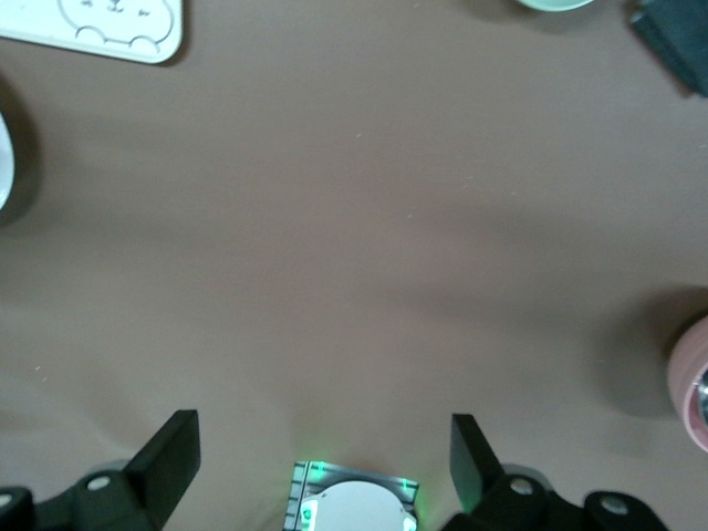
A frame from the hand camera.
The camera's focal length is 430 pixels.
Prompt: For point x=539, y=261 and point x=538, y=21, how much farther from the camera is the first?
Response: 9.4cm.

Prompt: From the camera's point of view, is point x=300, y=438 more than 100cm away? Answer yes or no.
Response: No.

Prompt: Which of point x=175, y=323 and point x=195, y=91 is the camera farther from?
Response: Point x=175, y=323.

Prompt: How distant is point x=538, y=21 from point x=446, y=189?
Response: 18.3cm.

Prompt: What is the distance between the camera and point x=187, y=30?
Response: 43.5cm.

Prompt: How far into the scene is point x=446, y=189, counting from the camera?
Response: 48.0cm.

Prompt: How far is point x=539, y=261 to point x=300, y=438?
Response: 42.0cm.

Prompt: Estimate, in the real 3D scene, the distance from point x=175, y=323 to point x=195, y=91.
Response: 29.8cm.

